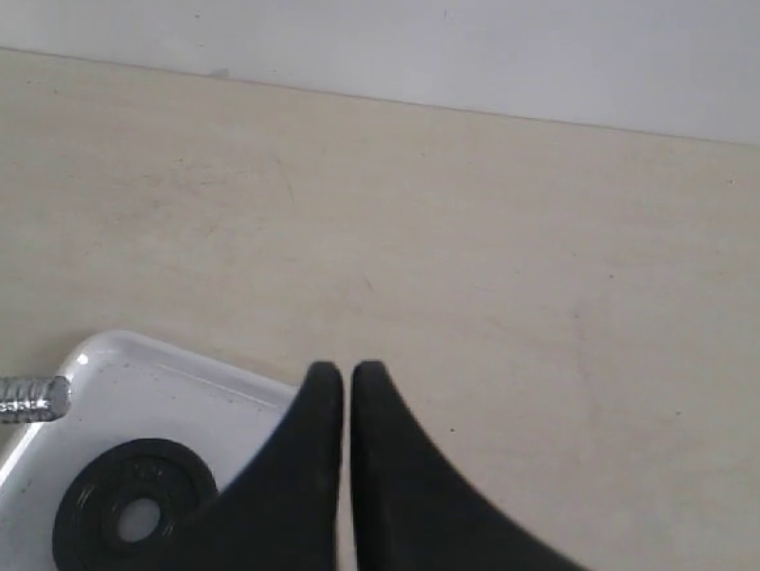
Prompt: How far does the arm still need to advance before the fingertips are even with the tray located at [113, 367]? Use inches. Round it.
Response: 11

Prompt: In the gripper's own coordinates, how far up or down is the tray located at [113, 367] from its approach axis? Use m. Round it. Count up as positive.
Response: -0.17

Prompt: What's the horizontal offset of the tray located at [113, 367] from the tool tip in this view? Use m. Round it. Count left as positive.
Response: 0.16

